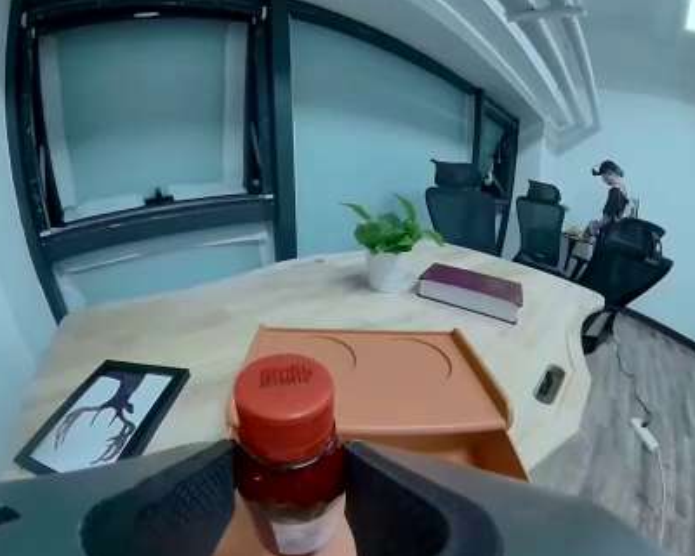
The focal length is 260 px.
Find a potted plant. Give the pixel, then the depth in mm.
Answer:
[386,242], 577 mm

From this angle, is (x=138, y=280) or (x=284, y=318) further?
(x=138, y=280)

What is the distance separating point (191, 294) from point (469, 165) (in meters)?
1.60

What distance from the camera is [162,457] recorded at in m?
0.06

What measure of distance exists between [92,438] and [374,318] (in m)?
0.48

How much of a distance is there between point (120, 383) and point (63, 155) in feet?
3.24

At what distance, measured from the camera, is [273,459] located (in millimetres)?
79

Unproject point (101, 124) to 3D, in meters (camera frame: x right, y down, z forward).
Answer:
(-0.851, -0.614, 0.650)

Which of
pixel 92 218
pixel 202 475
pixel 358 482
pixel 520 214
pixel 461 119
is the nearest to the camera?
pixel 202 475

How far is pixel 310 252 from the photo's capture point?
4.362 ft

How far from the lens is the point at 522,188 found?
8.650 ft

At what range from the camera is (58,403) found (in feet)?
0.65

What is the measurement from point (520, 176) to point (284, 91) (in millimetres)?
2704

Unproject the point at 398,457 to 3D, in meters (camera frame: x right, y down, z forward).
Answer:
(0.021, 0.063, 0.083)

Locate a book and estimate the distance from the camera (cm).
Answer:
[468,285], 57.9 cm

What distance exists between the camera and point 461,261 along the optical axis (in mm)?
944

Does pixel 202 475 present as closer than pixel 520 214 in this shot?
Yes

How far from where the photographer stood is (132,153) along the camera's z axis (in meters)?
0.77

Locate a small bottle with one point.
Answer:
[291, 461]

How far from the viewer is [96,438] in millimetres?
170
